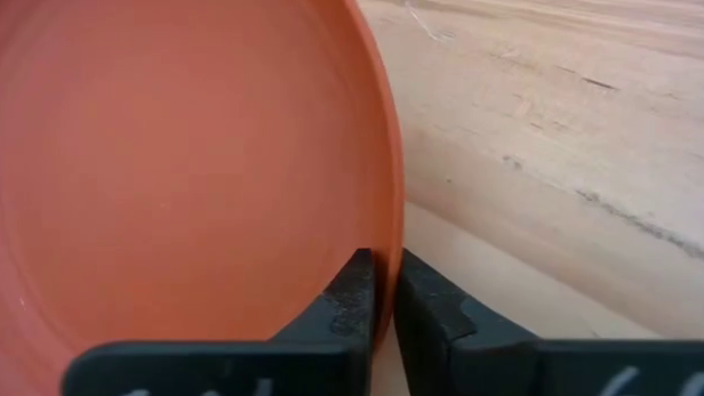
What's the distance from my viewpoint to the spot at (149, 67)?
Approximately 0.139 m.

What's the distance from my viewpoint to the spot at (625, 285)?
Approximately 0.090 m.

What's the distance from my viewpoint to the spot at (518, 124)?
Approximately 0.112 m.

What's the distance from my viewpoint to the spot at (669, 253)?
Approximately 0.089 m.

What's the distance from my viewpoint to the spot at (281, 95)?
Approximately 0.129 m.

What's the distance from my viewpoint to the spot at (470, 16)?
Approximately 0.130 m.

